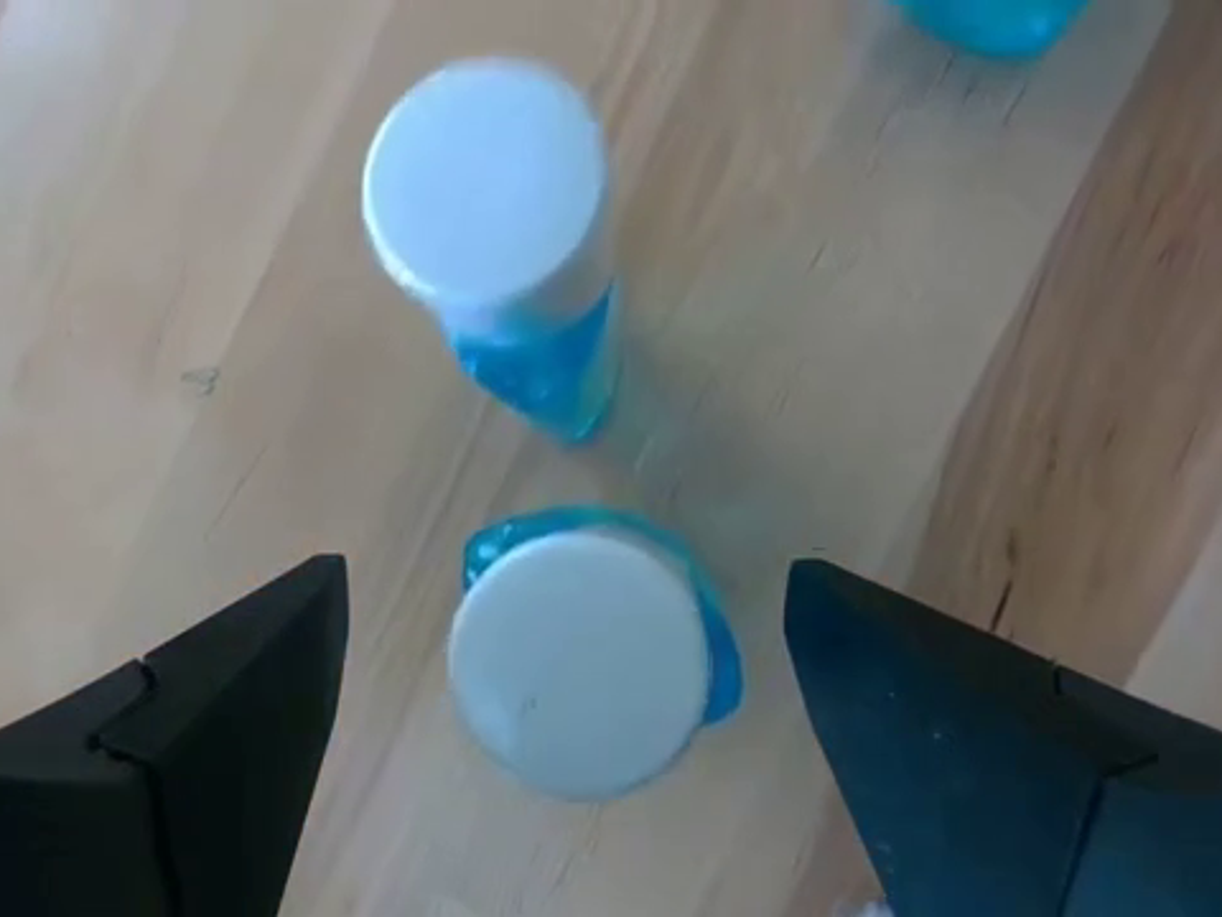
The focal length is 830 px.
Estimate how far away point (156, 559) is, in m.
0.180
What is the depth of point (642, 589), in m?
0.074
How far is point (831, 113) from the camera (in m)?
0.159
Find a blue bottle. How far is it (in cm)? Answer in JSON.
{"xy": [999, 39], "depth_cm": 14.6}
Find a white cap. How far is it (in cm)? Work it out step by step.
Location: (482, 177)
Edge pixels: (479, 59), (490, 337)
Size in the image = √((490 - 479)² + (337 - 59)²) = 278 px
Actual size ≈ 2.6 cm
Depth = focal length × actual size / size in the image = 830 × 2.6 / 278 = 7.8 cm
